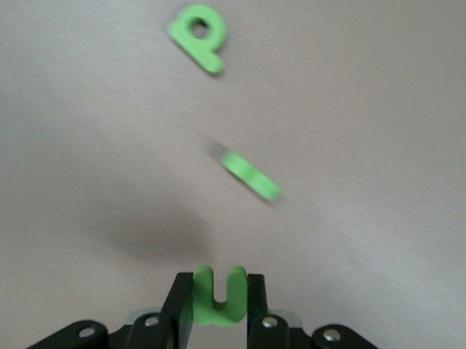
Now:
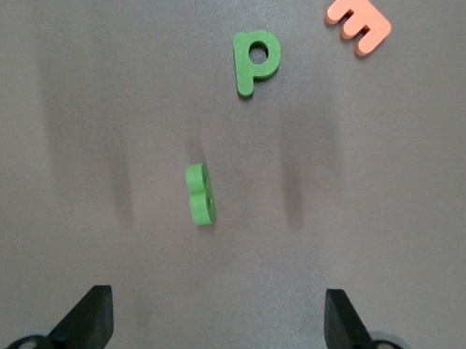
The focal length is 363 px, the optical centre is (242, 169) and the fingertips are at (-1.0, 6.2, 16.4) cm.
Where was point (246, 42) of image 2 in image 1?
[181, 27]
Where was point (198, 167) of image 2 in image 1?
[233, 156]
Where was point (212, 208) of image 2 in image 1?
[268, 178]
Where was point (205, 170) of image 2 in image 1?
[239, 154]
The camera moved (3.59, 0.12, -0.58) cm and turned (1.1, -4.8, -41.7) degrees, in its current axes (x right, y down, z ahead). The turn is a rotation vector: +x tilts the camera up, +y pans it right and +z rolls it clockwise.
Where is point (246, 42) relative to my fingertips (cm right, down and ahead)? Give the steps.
Match in image 1: (181, 27)
Lens distortion: small
Corrected for the turn = (181, 27) rotated by (-1.1, 4.8, 41.7) degrees = (316, 40)
Disparity in x = 316 - 246 = 70 px
Pixels from centre = 316 - 242 = 74 px
Depth = (focal length * move right - pixels from centre * move ahead) / disparity = (363 * 3.59 - 74 * (-0.58)) / 70 = (1303.17 - (-42.92)) / 70 = 1346.09 / 70 = 19.2 cm
Right of the camera = (x - centre x) * depth / focal length = (246 - 242) * 19.2 / 363 = 0.2 cm
Down from the camera = (y - centre y) * depth / focal length = (42 - 169) * 19.2 / 363 = -6.7 cm
From the fingertips = (right, down, depth) - fingertips = (0.2, -6.7, 19.2) - (-1.0, 6.2, 16.4) = (1.2, -12.9, 2.8) cm
Between the fingers? no
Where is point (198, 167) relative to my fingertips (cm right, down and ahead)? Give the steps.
Match in image 1: (233, 156)
Lens distortion: small
Corrected for the turn = (233, 156) rotated by (-1.1, 4.8, 41.7) degrees = (269, 170)
Disparity in x = 269 - 198 = 71 px
Pixels from centre = 269 - 242 = 27 px
Depth = (focal length * move right - pixels from centre * move ahead) / disparity = (363 * 3.59 - 27 * (-0.58)) / 71 = (1303.17 - (-15.66)) / 71 = 1318.83 / 71 = 18.6 cm
Right of the camera = (x - centre x) * depth / focal length = (198 - 242) * 18.6 / 363 = -2.3 cm
Down from the camera = (y - centre y) * depth / focal length = (167 - 169) * 18.6 / 363 = -0.1 cm
From the fingertips = (right, down, depth) - fingertips = (-2.3, -0.1, 18.6) - (-1.0, 6.2, 16.4) = (-1.3, -6.3, 2.2) cm
Between the fingers? no
